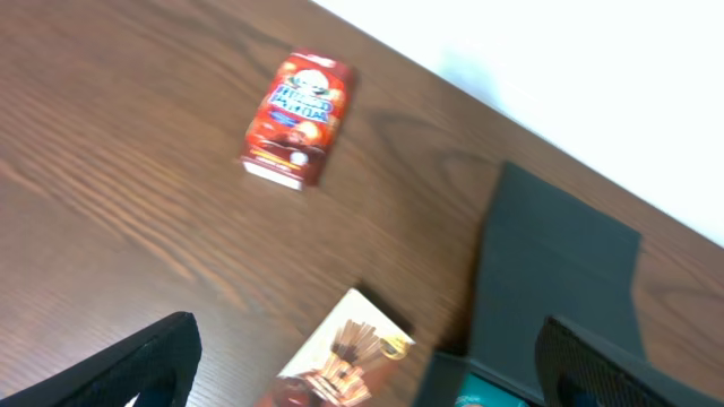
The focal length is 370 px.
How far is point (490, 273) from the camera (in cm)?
36.7
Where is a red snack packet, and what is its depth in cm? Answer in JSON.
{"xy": [295, 123], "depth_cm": 36.7}
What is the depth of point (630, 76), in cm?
37.5
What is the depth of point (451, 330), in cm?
38.3
